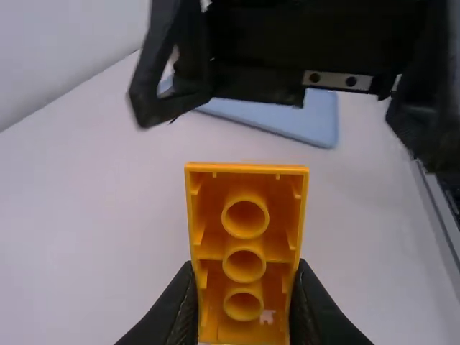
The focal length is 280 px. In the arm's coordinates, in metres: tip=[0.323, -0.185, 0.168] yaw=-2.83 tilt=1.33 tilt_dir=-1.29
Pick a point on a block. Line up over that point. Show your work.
Block: pixel (246, 247)
Going straight down, the gripper lands at: (237, 277)
Error right in the image ≈ 0.000 m
Error up in the image ≈ -0.002 m
Image right, in the arm's axes = (cos(yaw), sin(yaw)) = (cos(-2.83), sin(-2.83)) = (-0.952, -0.307)
Image up, in the arm's axes = (-sin(yaw), cos(yaw)) = (0.307, -0.952)
Move = error right × image right + error up × image up = 0.000 × (-0.952, -0.307) + (-0.002) × (0.307, -0.952) = (-0.001, 0.002) m
New position = tip + move = (0.323, -0.185) + (-0.001, 0.002) = (0.322, -0.183) m
Length of the move = √((-0.001)² + 0.002²) = 0.002 m
Lined up before the move (within 0.02 m)? 0.002 < 0.02, so yes
